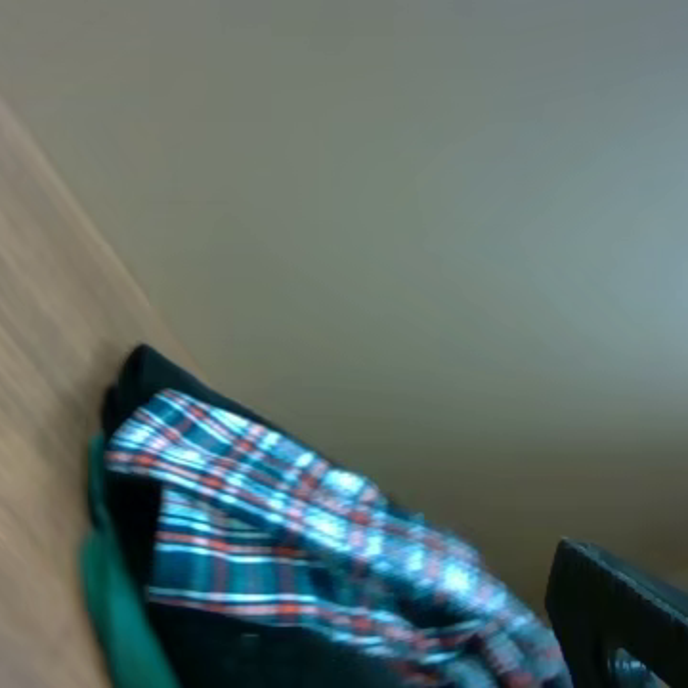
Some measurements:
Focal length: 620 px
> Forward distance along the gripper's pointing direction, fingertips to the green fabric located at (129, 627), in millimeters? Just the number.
153
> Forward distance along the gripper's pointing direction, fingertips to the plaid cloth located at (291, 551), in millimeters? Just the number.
194
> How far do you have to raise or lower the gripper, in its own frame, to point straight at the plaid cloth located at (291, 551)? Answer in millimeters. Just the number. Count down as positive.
179
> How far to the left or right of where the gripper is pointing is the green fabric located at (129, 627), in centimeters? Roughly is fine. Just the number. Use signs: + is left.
7
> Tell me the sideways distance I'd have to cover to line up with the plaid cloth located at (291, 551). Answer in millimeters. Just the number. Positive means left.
-13
